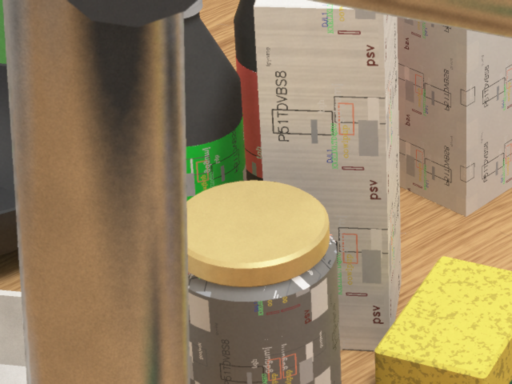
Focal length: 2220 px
farther target (the box at column 338, row 142, the surface at column 52, row 278): The box at column 338, row 142
farther target (the surface at column 511, row 66, the jar at column 262, row 286): The surface at column 511, row 66
farther target (the surface at column 158, row 67, the surface at column 258, row 342): The surface at column 258, row 342
